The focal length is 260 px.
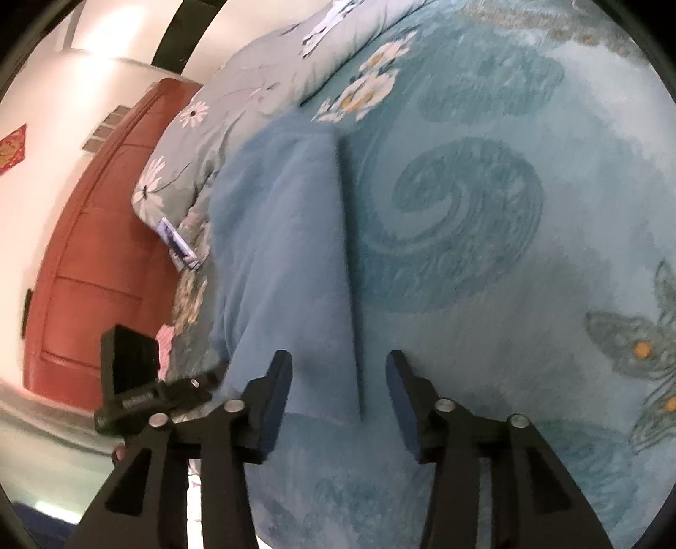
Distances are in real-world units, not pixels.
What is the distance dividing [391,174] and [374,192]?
0.017m

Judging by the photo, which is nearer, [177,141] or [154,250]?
[177,141]

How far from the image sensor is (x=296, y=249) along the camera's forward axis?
0.161 meters

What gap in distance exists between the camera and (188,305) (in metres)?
0.566

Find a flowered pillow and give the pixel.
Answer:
(237,110)

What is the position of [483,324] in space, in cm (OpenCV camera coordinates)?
(5.9, 1.4, 9.2)

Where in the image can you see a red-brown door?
(97,237)

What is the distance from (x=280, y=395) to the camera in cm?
9.6

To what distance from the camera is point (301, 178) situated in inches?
7.00

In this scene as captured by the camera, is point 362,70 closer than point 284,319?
No

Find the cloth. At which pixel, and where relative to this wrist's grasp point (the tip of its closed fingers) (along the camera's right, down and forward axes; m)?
[279, 254], offset (-0.039, -0.060, 0.039)

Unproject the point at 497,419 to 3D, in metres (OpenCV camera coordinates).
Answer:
(0.061, 0.050, 0.076)

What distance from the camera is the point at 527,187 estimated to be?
87 mm

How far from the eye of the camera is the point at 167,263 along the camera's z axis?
77.9cm

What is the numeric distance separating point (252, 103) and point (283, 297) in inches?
17.98

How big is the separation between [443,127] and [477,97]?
35 millimetres

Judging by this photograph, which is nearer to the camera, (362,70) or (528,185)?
(528,185)

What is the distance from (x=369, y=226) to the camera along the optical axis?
0.161 metres

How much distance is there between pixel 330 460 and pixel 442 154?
0.196m

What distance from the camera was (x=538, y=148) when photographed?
83 millimetres
